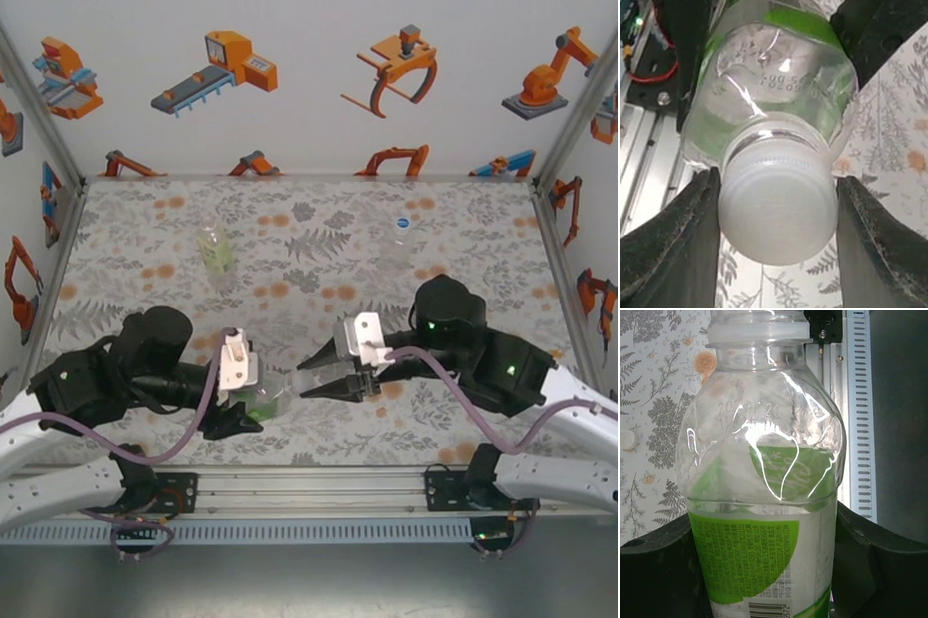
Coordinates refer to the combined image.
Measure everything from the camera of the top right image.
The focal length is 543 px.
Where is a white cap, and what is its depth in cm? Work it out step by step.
Location: (778, 195)
Edge pixels: (778, 138), (778, 264)
Apparent span = 264 - 138 = 126 px
Physical span: about 3.6 cm
Distance = focal length * physical span / apparent span = 543 * 3.6 / 126 = 15.5 cm
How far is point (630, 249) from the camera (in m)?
0.092
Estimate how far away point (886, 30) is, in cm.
19.7
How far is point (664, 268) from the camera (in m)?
0.083
